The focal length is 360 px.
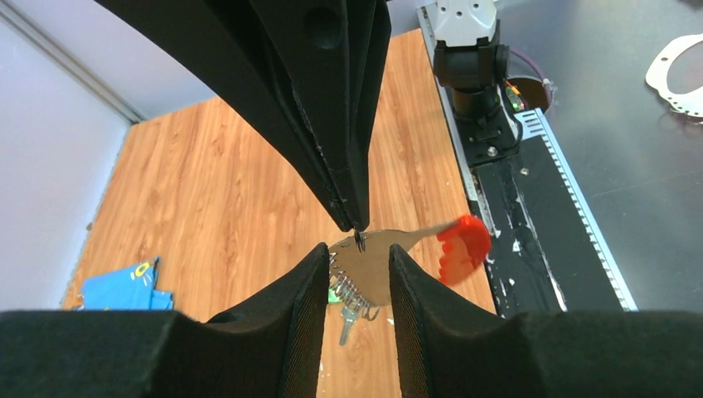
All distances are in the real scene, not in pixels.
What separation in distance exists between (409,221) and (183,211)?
16.31 inches

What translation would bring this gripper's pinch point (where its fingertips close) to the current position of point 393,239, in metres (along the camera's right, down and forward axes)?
(0.016, -0.002, 0.009)

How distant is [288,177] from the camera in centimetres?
60.3

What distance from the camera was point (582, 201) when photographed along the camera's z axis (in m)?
0.426

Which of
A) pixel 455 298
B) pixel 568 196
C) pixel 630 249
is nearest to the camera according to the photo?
pixel 455 298

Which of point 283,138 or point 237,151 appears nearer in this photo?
point 283,138

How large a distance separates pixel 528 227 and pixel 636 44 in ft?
1.108

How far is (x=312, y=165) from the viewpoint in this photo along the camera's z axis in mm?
106

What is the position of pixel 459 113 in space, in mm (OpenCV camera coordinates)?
(150, -132, 527)

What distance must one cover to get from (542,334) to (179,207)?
71.0 cm

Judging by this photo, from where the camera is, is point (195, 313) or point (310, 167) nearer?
point (310, 167)

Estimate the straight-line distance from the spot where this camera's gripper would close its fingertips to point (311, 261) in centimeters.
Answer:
3.3

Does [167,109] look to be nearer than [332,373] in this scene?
No

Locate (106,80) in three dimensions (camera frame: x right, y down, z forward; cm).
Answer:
(-57.2, -27.9, 80.6)

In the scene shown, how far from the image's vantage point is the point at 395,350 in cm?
41.2

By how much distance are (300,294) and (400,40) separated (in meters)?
0.698

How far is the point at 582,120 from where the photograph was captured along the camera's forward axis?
481 millimetres

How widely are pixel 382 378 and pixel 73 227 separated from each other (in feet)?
2.230

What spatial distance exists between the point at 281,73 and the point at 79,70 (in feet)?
3.071

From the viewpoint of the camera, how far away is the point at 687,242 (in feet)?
1.213

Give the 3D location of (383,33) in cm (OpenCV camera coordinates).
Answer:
(0.9, -6.0, 12.6)

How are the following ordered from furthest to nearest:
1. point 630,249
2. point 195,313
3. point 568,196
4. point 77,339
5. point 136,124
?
point 136,124 → point 195,313 → point 568,196 → point 630,249 → point 77,339

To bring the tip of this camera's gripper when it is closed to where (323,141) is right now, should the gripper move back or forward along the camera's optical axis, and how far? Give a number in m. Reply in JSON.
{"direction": "back", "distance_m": 0.052}

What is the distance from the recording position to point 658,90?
463mm

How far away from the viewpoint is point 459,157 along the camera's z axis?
51.6 centimetres

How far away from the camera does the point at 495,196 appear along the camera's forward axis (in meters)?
0.467

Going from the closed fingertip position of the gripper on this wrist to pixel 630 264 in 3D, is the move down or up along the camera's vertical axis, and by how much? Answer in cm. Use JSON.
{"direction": "down", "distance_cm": 4.7}
